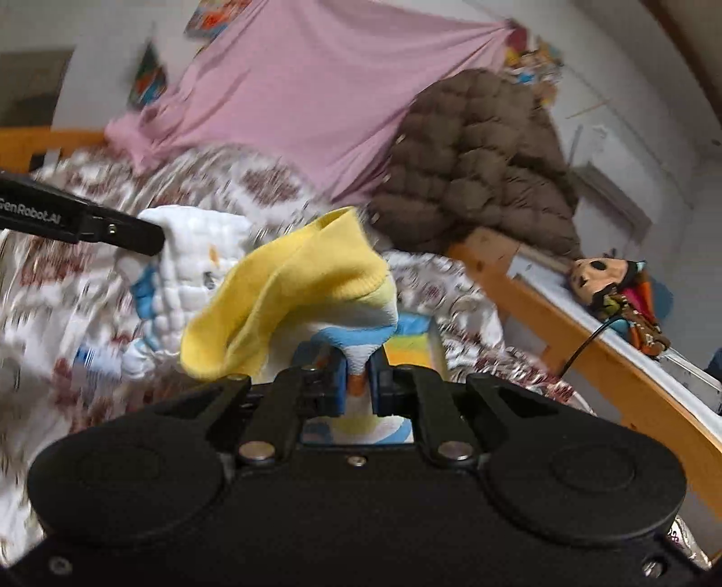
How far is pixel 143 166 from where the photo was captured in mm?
827

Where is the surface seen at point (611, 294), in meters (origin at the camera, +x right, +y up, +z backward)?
(0.468, -0.010, -0.520)

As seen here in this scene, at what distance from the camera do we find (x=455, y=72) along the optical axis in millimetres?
1211

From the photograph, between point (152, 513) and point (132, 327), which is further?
point (132, 327)

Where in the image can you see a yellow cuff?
(293, 289)

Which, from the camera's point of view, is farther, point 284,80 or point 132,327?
point 284,80

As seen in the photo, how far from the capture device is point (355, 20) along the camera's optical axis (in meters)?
1.051

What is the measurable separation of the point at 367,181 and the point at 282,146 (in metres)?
0.349

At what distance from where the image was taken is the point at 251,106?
3.433ft

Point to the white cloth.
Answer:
[194, 262]

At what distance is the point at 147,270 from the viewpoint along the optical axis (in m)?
0.190

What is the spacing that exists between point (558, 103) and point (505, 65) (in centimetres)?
38.4

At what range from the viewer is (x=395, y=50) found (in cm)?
112.5

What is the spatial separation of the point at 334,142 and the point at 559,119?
4.015ft

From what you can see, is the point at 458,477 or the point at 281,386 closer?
the point at 458,477

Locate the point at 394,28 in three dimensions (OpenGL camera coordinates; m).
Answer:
(0.119, 1.089, -1.098)

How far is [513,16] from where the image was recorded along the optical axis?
1198mm

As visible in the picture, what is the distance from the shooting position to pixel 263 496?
0.046 m

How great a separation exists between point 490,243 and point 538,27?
1515 millimetres
